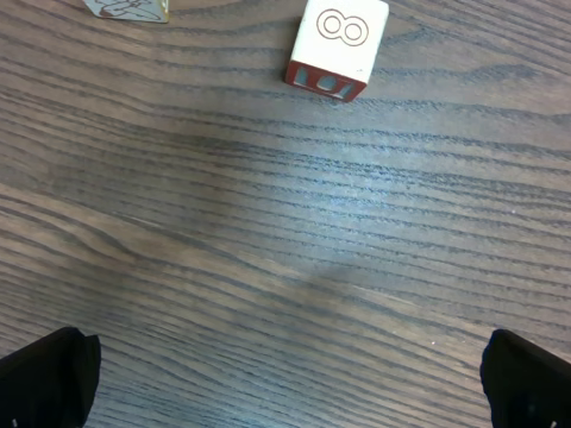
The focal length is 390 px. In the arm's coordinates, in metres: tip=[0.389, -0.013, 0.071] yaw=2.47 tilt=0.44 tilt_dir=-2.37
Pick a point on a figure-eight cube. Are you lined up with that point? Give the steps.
Figure-eight cube: at (336, 45)
Going straight down, the gripper lands at: (263, 288)
Gap right in the image ≈ 0.026 m
Gap up in the image ≈ 0.096 m
Image right, in the arm's axes = (cos(yaw), sin(yaw)) = (cos(2.47), sin(2.47)) = (-0.783, 0.622)
Image up, in the arm's axes = (-sin(yaw), cos(yaw)) = (-0.622, -0.783)
Move = gap right × image right + gap up × image up = 0.026 × (-0.783, 0.622) + 0.096 × (-0.622, -0.783) = (-0.080, -0.059) m
Goal = tip + move = (0.389, -0.013) + (-0.080, -0.059) = (0.309, -0.072) m
Distance to move = √((-0.080)² + (-0.059)²) = 0.099 m
Lined up (within 0.02 m)? 0.099 ≥ 0.02, so no
